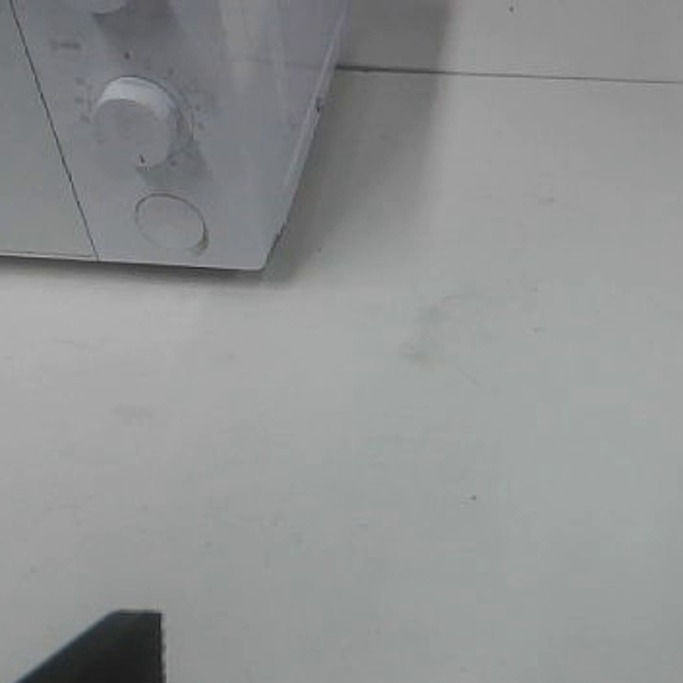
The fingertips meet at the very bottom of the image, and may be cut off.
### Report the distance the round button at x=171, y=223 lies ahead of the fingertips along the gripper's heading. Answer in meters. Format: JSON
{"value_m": 0.407}

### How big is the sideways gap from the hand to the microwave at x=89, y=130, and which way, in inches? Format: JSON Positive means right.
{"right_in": -6.4}

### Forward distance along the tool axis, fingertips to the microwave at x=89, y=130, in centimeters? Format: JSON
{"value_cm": 38.7}

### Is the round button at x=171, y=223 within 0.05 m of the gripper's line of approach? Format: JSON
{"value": false}

